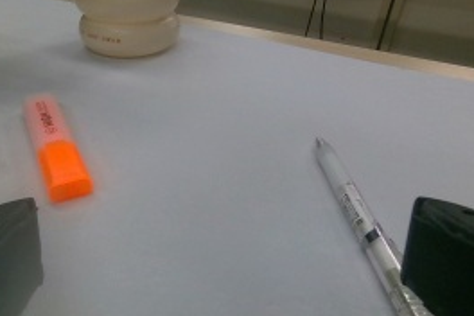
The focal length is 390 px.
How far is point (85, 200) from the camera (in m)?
0.21
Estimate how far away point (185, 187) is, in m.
0.22
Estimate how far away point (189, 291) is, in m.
0.17
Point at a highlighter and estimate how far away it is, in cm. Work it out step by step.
Pixel: (69, 184)
Opposite edges: (36, 152), (72, 141)
Apparent span = √((72 − 36)² + (152 − 141)²) = 38 px
Physical span ≈ 2.2 cm
Depth = focal length × physical span ÷ apparent span = 390 × 2.2 ÷ 38 = 22.6 cm
